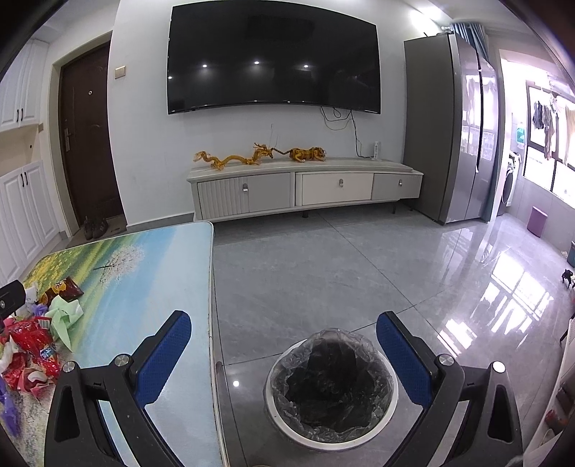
the table at pixel <151, 273> range from camera: 30.9 cm.
the TV cabinet at pixel <306, 187> depth estimate: 136.5 cm.
the black liner at pixel <332, 384> distance from viewpoint: 46.8 cm.
distance from camera to the grey fridge at pixel <453, 133>: 115.0 cm.
